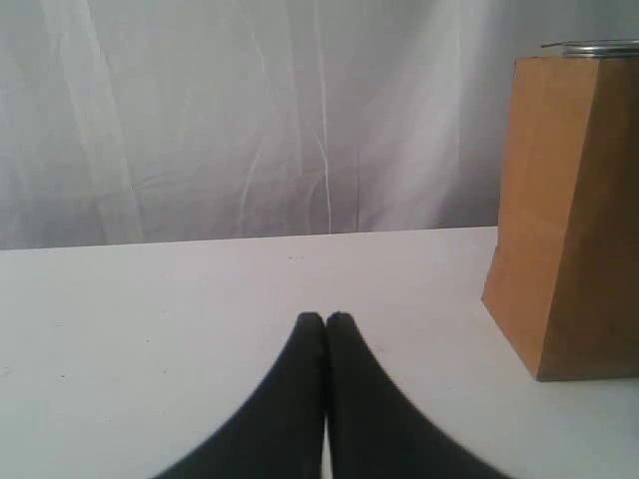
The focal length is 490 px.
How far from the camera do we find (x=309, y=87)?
0.77 m

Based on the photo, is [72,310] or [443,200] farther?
[443,200]

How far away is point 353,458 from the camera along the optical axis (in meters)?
0.06

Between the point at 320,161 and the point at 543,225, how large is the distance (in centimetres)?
45.5

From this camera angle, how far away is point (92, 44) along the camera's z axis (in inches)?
29.13

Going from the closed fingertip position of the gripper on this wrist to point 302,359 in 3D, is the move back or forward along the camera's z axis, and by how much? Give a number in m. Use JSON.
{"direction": "back", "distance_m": 0.028}

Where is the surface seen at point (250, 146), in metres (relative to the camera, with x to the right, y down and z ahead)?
(-0.113, -0.117, 0.809)

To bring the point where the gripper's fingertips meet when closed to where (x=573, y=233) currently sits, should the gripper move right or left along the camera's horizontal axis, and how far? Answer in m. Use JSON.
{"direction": "right", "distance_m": 0.194}

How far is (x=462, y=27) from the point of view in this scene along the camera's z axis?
29.13 inches

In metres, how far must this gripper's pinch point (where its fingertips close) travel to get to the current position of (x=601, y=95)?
0.32

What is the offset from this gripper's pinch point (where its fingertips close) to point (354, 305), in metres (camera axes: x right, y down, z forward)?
(0.039, 0.069, 0.438)

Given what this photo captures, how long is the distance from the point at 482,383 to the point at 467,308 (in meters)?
0.13

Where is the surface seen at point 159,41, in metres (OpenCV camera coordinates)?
(-0.239, -0.264, 0.743)

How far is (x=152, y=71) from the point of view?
2.487 ft

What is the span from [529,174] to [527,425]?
0.681ft

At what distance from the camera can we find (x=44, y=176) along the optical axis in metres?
0.81

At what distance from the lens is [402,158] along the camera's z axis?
0.81m

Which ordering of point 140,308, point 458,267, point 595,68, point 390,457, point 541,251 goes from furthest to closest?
point 458,267 > point 140,308 > point 541,251 > point 595,68 > point 390,457

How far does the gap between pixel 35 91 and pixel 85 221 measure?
21.8cm

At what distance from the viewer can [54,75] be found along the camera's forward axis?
0.75 m

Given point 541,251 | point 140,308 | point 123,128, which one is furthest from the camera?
point 123,128

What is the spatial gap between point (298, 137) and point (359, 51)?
164 mm

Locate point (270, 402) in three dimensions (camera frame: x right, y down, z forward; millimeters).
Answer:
(-8, 29, 78)

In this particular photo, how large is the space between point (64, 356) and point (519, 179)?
462 millimetres

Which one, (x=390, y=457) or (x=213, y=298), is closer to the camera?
(x=390, y=457)

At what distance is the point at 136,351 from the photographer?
48.3 centimetres

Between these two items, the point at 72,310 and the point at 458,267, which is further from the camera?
the point at 458,267
